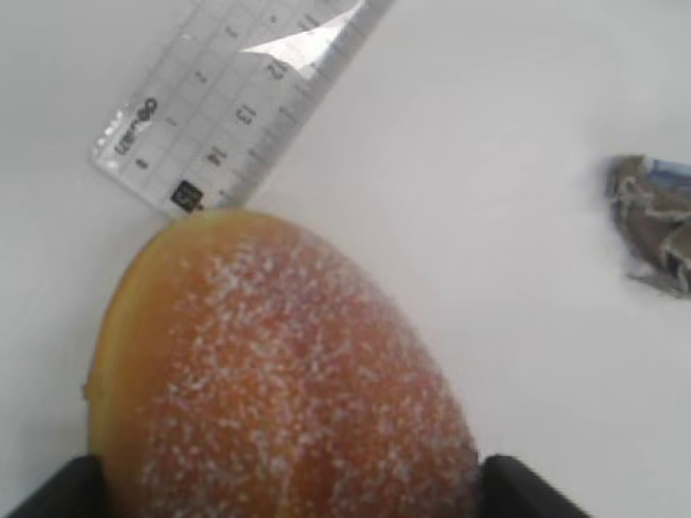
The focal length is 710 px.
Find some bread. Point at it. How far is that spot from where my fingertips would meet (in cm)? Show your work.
Where the fingertips would meet: pixel (293, 507), depth ≈ 12.0 cm
Bread: pixel (281, 439), depth ≈ 9.6 cm
Forward = object depth - fingertip depth = 9.6 - 12.0 = -2.4 cm
Right of the fingertips ≈ -0.2 cm
Down from the fingertips ≈ -1.6 cm
Straight-line distance = √(forward² + right² + down²) = √((-2.4)² + (-0.2)² + (-1.6)²) = 2.9 cm
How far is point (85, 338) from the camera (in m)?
0.142
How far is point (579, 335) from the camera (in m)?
0.155
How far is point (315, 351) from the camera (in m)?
0.101
